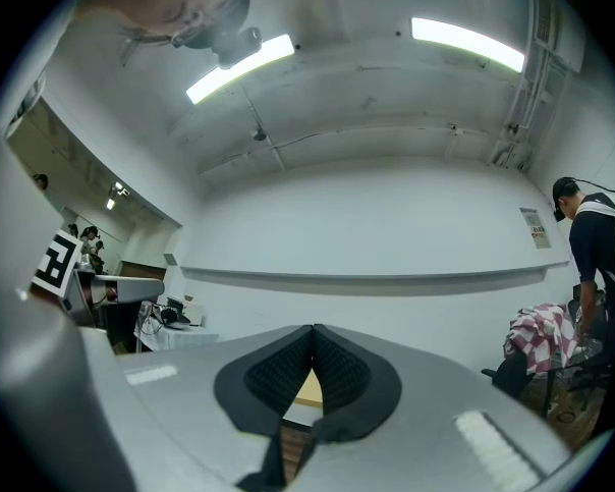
Operator: Straight-line distance, the point at (224,239) to the point at (412,213)?
Options: 2.19 m | 4.09 m | 0.63 m | 1.17 m
Robot: 2.19 m
Operator: Straight-line distance, the point at (374,292) to the point at (188,139)?
Options: 1.73 m | 3.45 m
Robot: 3.45 m
Operator: Straight-line distance, the point at (331,242) to the point at (415,293)?
Options: 1.85 m | 0.88 m
Robot: 0.88 m
Operator: how about the point at (415,293), is it farther than 2 m from the camera
Options: Yes | No
Robot: No
